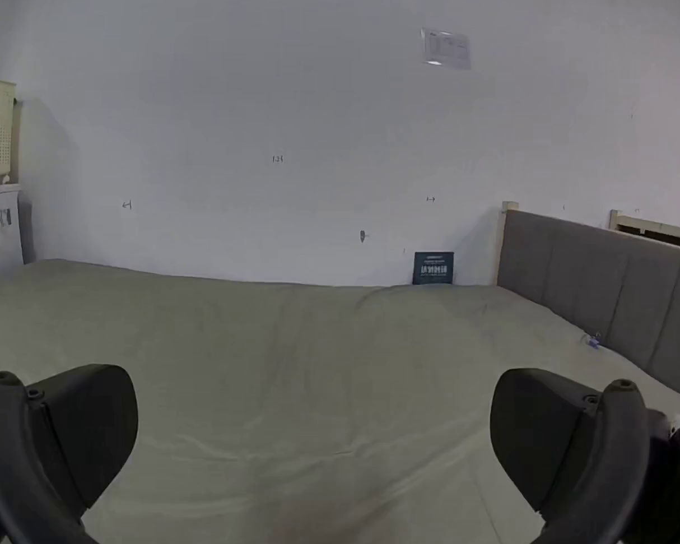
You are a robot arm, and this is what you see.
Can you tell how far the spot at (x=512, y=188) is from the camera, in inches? 49.0
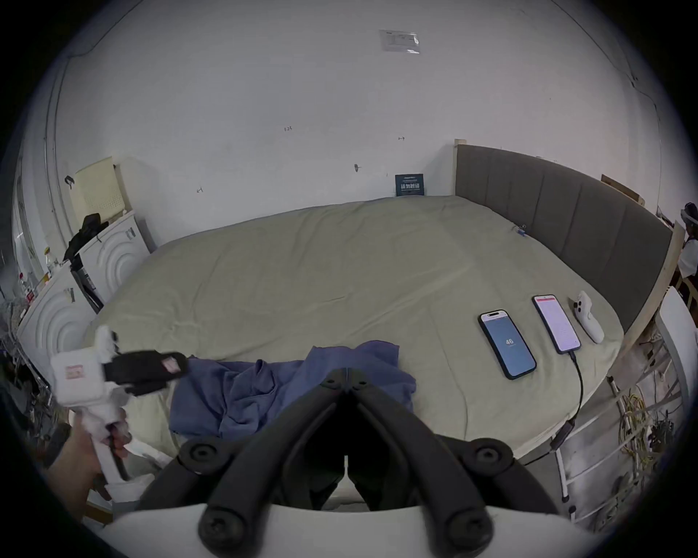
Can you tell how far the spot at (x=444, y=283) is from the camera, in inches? 17.7
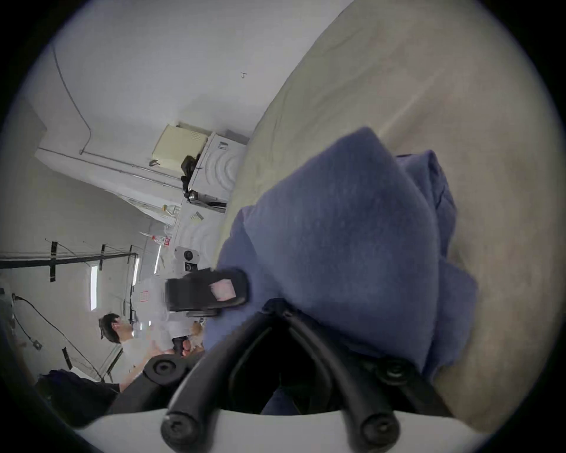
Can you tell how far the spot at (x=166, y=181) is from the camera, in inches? 69.5
